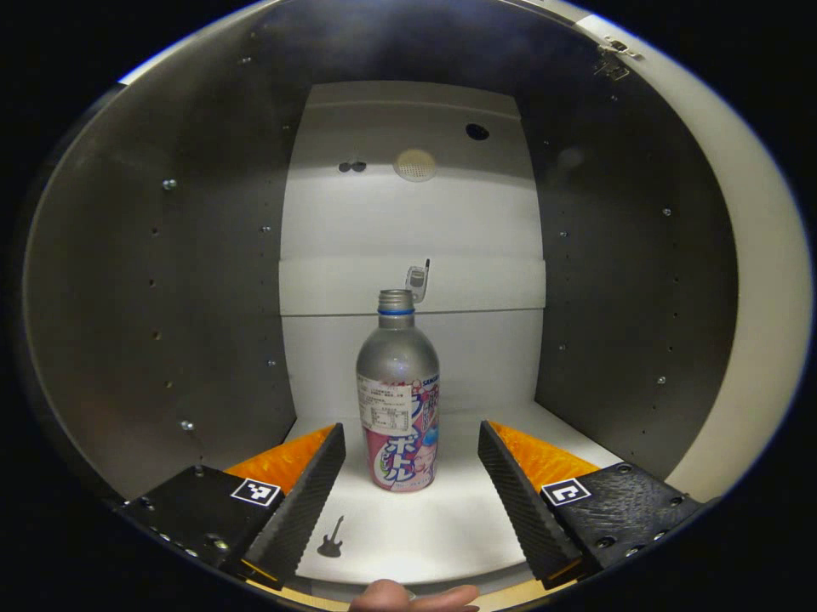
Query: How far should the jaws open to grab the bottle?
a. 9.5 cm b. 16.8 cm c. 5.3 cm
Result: c
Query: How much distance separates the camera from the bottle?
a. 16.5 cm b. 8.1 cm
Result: a
